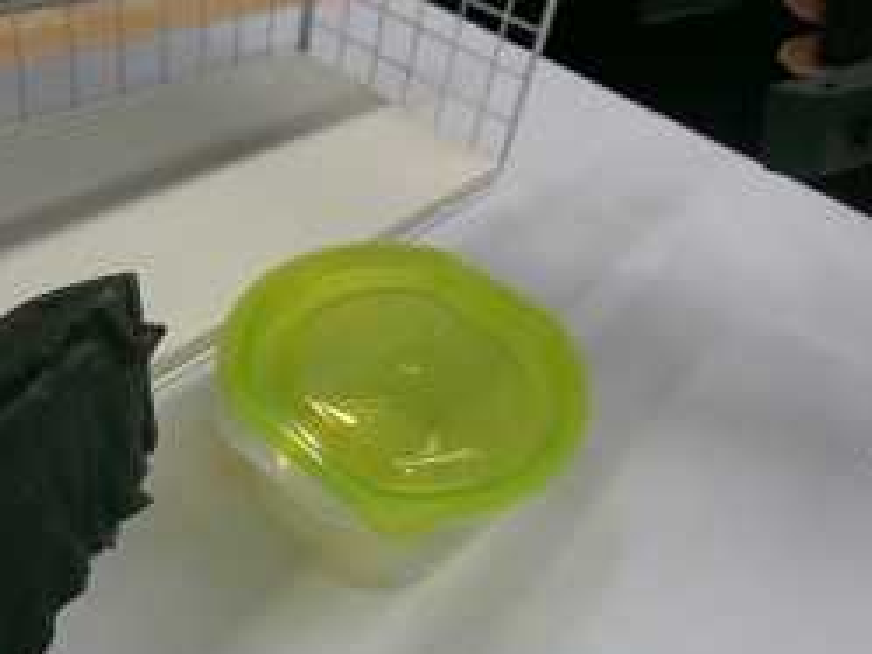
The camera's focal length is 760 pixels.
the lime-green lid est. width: 10.0 centimetres
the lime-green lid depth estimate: 22.0 centimetres
